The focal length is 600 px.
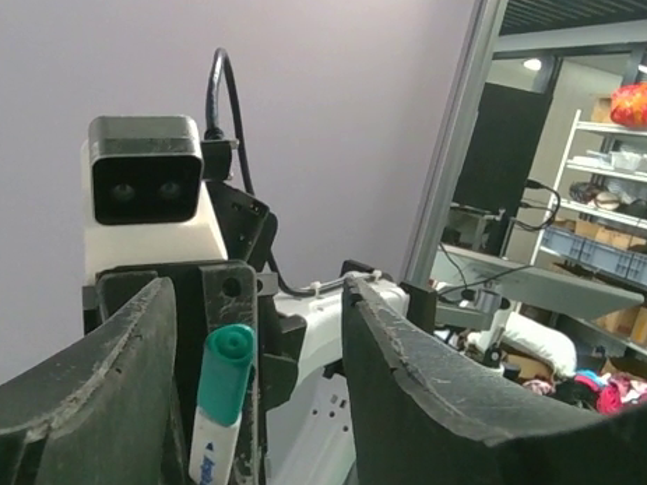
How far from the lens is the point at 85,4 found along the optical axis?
0.65 meters

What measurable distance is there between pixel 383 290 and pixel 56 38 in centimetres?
46.3

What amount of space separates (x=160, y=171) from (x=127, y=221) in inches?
1.14

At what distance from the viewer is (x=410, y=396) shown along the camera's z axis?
0.269 ft

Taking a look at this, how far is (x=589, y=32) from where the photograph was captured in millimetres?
4759

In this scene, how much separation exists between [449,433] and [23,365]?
2.573ft

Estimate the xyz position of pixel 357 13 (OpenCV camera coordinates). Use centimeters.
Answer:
(4.1, -29.2, 75.9)

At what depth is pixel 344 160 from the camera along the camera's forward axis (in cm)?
80.9

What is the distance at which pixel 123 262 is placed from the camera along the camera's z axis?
0.757 ft

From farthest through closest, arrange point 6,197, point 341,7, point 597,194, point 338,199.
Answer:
point 597,194
point 338,199
point 341,7
point 6,197

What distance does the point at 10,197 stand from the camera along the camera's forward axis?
2.216 ft

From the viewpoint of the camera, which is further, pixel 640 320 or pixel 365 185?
pixel 640 320

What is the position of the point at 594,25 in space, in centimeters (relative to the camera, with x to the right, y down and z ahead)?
(208.3, -168.3, 478.3)

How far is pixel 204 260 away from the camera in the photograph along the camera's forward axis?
0.24 metres

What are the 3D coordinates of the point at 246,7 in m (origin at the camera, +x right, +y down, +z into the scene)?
(-0.094, -0.285, 0.710)

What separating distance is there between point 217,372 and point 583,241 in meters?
4.67

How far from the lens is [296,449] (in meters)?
0.56

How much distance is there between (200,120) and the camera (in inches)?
28.81

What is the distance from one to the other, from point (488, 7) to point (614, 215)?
3.80 metres

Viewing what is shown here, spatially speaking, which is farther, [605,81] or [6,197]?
[605,81]

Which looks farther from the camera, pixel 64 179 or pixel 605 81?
pixel 605 81

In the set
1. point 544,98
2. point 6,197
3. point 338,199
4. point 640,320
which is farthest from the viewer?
point 640,320

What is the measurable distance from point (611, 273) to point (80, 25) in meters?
4.26
